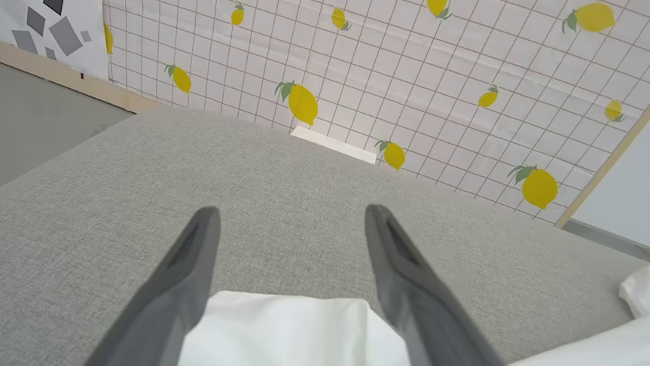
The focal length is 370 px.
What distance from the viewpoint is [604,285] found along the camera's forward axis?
34.9 cm

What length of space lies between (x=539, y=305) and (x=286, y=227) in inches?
7.95

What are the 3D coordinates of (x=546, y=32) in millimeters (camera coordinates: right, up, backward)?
(428, 294, -766)

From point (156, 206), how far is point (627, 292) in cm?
39.8

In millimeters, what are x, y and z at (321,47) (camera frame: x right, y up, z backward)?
(-10, 313, -855)

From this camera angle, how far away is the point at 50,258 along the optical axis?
0.211 metres

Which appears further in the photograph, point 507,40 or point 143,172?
point 507,40

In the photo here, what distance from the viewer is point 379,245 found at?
0.096 meters

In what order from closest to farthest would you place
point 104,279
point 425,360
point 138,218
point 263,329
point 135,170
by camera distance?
point 425,360
point 263,329
point 104,279
point 138,218
point 135,170

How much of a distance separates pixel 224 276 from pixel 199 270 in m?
0.155

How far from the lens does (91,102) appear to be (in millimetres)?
1059

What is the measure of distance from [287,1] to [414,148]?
1.489 feet

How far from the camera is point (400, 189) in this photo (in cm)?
39.6

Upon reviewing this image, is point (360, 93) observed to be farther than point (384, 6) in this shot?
Yes

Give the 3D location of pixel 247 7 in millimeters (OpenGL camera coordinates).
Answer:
(-178, 407, -840)

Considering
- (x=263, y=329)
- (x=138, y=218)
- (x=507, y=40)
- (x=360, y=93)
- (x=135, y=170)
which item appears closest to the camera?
(x=263, y=329)

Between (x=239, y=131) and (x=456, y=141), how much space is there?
2.074 feet

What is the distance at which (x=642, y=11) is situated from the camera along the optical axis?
0.722 meters

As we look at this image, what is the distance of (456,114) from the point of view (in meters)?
0.872

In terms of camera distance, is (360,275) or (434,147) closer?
(360,275)

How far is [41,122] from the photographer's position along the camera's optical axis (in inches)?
36.11

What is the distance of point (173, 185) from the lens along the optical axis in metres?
0.299

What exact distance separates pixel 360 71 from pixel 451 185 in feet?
1.182
